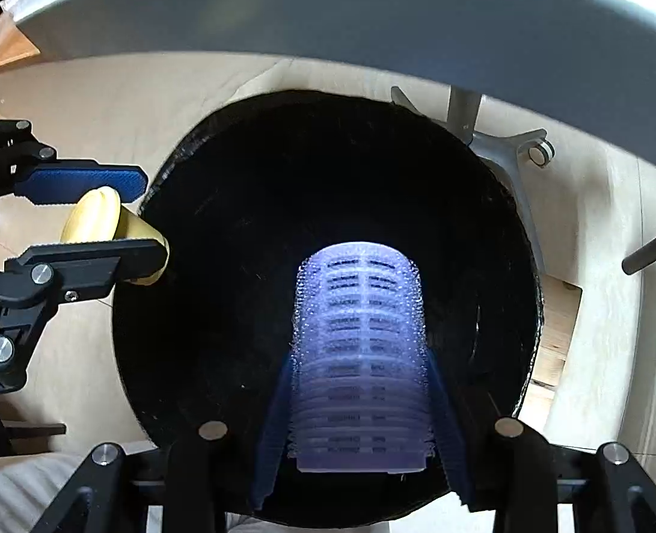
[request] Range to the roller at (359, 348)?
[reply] approximately 10.2 centimetres
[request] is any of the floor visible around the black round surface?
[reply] Yes, light-coloured flooring shows around it.
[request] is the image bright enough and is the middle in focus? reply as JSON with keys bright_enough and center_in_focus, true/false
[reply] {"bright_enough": true, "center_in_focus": true}
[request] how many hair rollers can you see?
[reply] There is one hair roller.
